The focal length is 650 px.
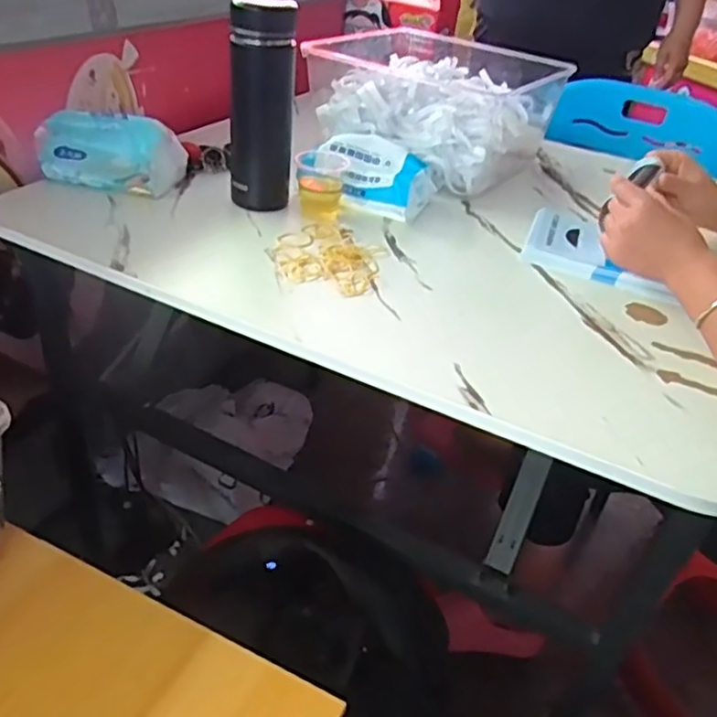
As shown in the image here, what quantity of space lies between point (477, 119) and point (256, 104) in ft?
1.04

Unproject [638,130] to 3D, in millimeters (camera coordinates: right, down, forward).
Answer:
(550, -448, 1272)

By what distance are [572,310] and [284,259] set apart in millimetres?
298

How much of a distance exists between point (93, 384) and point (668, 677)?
115.9cm

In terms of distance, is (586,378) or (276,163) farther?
(276,163)

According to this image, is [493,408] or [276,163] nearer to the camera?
[493,408]

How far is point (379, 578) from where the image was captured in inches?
38.23

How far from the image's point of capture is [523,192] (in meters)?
0.92

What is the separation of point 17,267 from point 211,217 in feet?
0.89

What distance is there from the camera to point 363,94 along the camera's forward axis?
0.87 meters

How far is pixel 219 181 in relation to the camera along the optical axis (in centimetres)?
81.0

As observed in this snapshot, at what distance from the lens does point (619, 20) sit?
1.48m

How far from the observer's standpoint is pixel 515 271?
0.71 metres

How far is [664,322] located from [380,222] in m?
0.34

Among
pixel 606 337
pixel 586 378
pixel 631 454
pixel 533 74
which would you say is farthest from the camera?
pixel 533 74

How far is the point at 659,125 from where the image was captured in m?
1.26

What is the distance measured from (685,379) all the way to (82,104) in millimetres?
781

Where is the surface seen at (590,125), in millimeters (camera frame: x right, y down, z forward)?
(460, -462, 1287)

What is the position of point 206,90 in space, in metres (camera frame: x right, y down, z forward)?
(-0.234, -0.412, 0.999)

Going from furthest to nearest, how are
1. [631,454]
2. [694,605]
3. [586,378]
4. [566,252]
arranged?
[694,605] → [566,252] → [586,378] → [631,454]

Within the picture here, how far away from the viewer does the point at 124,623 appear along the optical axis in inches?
19.98

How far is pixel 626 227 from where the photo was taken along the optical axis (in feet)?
2.13

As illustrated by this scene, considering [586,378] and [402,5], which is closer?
[586,378]
